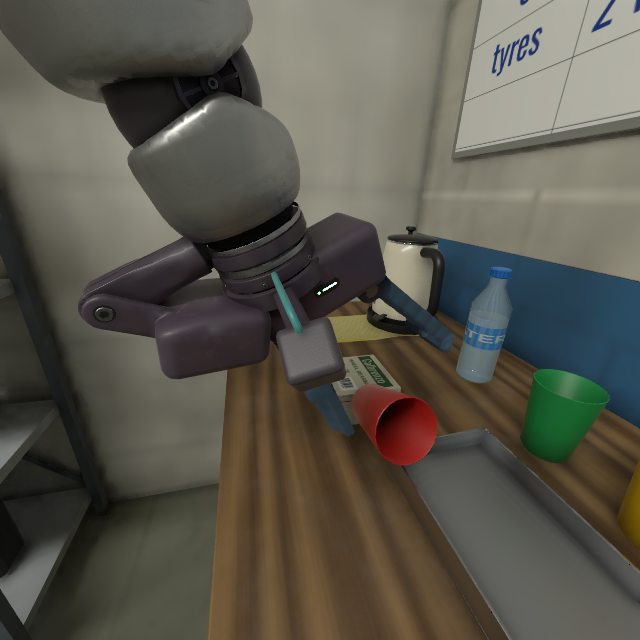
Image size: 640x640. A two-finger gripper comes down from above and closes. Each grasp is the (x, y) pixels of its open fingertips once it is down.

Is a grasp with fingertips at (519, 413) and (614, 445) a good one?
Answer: No

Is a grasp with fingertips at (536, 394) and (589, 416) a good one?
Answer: No

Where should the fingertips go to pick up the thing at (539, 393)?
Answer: [[520, 389], [609, 423]]

